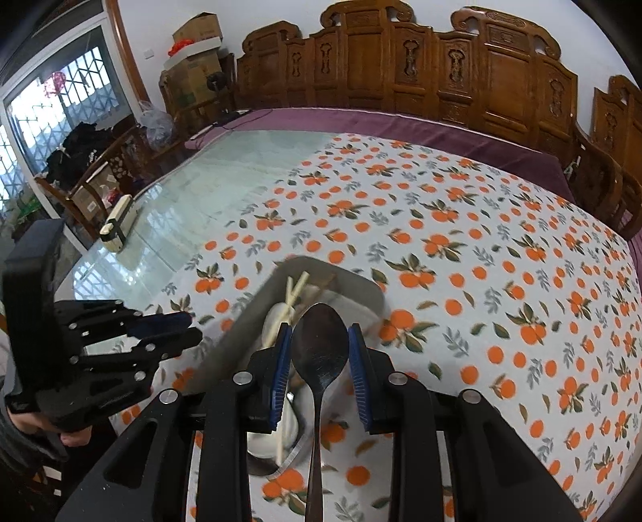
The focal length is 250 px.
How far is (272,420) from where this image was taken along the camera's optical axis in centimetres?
6.5

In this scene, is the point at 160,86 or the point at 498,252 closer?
the point at 498,252

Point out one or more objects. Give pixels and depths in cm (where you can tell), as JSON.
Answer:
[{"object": "metal tray", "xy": [363, 289], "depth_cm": 25.0}, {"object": "barred window", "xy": [47, 120]}, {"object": "metal spoon", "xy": [319, 353], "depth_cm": 11.0}]

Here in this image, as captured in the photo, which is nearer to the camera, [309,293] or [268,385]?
[268,385]

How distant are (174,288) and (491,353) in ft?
1.47

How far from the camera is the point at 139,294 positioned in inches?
14.39

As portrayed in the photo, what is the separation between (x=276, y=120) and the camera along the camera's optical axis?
1.16 metres

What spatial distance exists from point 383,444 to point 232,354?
0.18 metres

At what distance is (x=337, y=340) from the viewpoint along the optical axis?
0.12 metres

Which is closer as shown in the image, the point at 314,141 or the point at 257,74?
the point at 314,141

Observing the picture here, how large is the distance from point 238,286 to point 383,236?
8.46 inches

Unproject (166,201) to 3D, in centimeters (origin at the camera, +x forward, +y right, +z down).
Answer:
(56.9, -42.2, -19.2)

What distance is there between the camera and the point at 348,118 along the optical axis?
985 mm

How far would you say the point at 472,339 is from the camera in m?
0.23

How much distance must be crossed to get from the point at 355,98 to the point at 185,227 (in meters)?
1.12

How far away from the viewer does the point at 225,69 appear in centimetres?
136.6

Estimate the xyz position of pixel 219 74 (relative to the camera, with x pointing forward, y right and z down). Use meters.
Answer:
(1.195, -0.687, -1.352)

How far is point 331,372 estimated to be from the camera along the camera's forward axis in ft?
0.35
